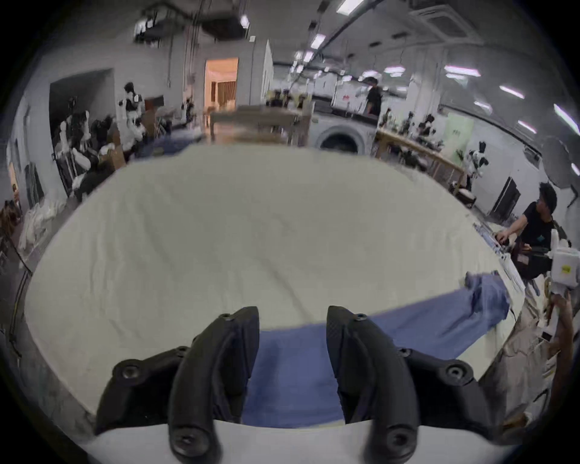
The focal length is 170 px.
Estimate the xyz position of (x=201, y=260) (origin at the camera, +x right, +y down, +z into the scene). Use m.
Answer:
(-0.153, 0.047, 0.268)

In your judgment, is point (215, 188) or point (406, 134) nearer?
point (215, 188)

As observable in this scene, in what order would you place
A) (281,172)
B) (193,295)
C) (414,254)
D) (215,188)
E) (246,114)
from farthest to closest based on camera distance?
(246,114), (281,172), (215,188), (414,254), (193,295)

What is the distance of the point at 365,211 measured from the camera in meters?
0.451

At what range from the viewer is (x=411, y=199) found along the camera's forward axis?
1.895 ft

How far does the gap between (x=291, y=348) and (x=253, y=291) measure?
10.0 centimetres

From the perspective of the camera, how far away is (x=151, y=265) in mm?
238

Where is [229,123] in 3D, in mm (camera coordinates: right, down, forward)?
(-531, -952, 1240)

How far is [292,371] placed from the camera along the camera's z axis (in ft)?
0.537

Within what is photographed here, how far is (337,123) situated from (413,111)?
5.883 meters

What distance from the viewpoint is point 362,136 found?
4.046 feet

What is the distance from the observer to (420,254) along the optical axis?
0.345m

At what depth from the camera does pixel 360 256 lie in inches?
12.62

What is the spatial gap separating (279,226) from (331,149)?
4.147 feet

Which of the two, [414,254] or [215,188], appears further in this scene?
[215,188]

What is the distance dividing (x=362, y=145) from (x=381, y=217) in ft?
3.875

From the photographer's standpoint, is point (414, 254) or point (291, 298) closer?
point (291, 298)

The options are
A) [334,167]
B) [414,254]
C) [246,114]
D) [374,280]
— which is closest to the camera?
[374,280]

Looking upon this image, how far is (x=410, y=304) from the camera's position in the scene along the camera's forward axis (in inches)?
9.49

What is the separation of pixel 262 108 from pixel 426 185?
1442mm

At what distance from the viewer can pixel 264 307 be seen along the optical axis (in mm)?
226

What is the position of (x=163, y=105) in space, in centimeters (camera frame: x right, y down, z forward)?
(-362.3, -365.4, 312.1)

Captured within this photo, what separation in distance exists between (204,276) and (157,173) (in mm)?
519
